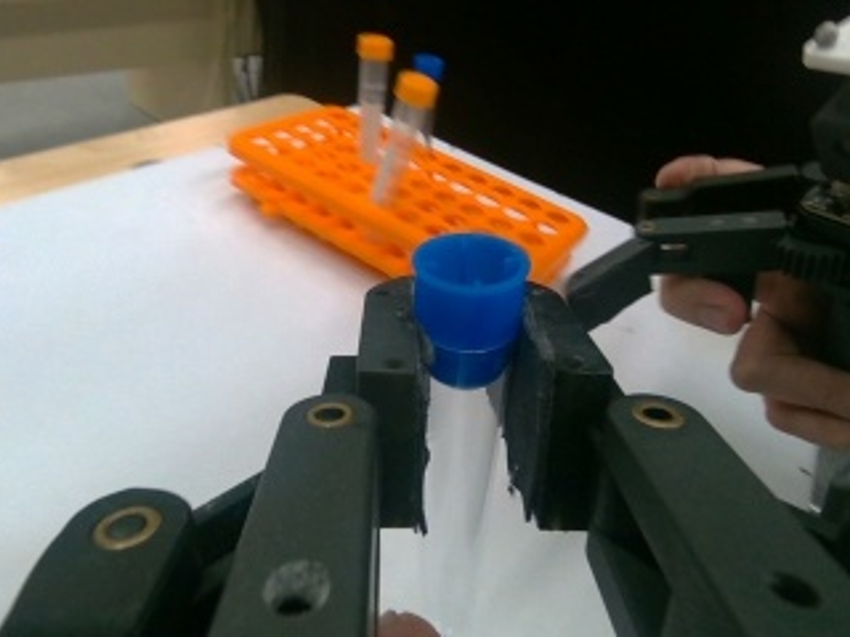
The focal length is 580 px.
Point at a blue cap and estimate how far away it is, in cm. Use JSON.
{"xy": [471, 266], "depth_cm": 11.0}
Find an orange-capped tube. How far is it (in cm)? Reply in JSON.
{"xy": [415, 88], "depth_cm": 31.7}
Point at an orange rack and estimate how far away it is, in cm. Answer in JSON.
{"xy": [306, 176], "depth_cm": 38.8}
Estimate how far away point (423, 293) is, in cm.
9.6
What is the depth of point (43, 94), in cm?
206.0
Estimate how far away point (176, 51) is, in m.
1.651
